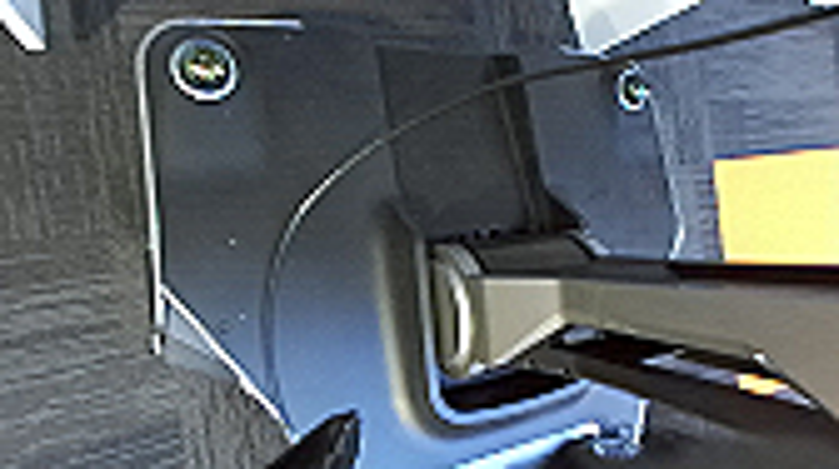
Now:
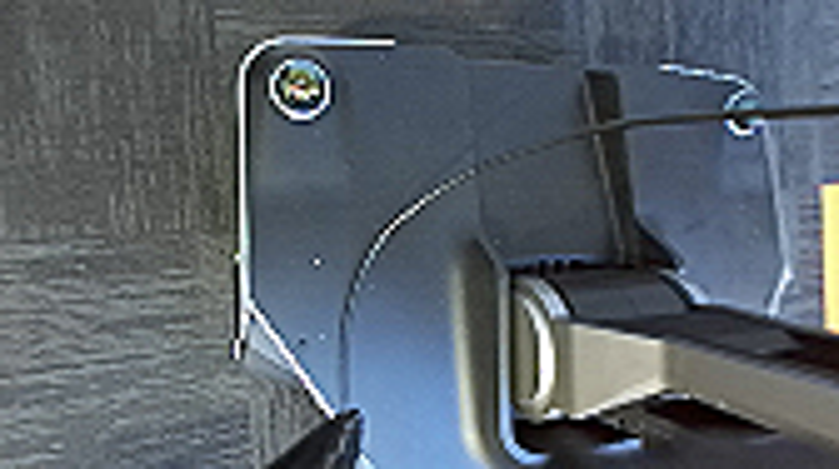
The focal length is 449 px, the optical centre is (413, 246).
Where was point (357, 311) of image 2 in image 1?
[277, 290]
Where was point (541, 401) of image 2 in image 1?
[462, 357]
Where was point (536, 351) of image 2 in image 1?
[456, 314]
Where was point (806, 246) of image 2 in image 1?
[705, 217]
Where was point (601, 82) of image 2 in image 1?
[506, 65]
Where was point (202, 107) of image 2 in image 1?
[107, 102]
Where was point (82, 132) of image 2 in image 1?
out of view
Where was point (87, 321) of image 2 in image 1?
out of view
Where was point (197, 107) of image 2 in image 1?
[102, 103]
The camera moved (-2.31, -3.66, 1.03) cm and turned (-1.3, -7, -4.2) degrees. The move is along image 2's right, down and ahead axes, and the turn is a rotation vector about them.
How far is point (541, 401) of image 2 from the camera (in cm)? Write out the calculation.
Same point in image 1: (462, 357)
Lens distortion: small
Without the rotation = (462, 357) rotated by (1.3, 7, 4.2) degrees = (510, 354)
Disparity in y = 354 - 401 = -47 px
Pixels from centre = 354 - 246 = 108 px
Depth = (focal length * move down - pixels from centre * move ahead) / disparity = (449 * (-3.66) - 108 * 1.03) / (-47) = (-1643.34 - 111.24) / (-47) = -1754.58 / (-47) = 37.3 cm
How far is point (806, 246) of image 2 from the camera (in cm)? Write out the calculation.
Same point in image 1: (705, 217)
Lens distortion: small
Without the rotation = (705, 217) rotated by (1.3, 7, 4.2) degrees = (793, 229)
Disparity in y = 229 - 246 = -17 px
Pixels from centre = 229 - 246 = -17 px
Depth = (focal length * move down - pixels from centre * move ahead) / disparity = (449 * (-3.66) - (-17) * 1.03) / (-17) = (-1643.34 - (-17.51)) / (-17) = -1625.83 / (-17) = 95.6 cm
